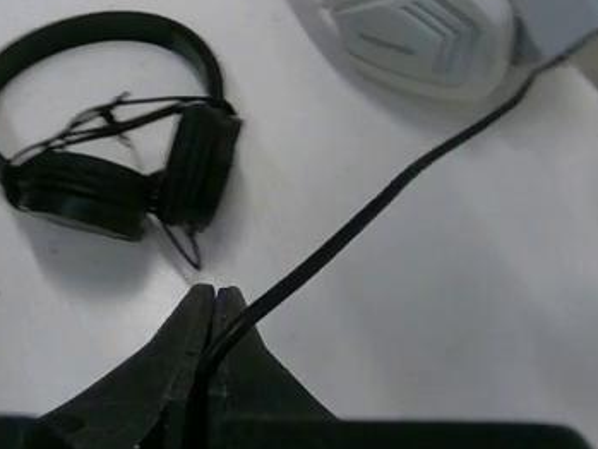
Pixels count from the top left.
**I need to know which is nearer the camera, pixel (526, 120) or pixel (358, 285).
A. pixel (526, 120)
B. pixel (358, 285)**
B. pixel (358, 285)

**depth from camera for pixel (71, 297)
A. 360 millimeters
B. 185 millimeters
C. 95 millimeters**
A. 360 millimeters

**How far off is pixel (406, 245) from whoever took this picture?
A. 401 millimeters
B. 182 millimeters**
A. 401 millimeters

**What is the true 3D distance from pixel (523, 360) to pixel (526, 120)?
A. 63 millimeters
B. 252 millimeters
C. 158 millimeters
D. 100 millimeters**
C. 158 millimeters

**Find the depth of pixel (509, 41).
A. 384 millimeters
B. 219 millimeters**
A. 384 millimeters

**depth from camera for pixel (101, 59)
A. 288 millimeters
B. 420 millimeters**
B. 420 millimeters

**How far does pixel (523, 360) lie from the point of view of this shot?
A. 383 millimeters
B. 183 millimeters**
A. 383 millimeters

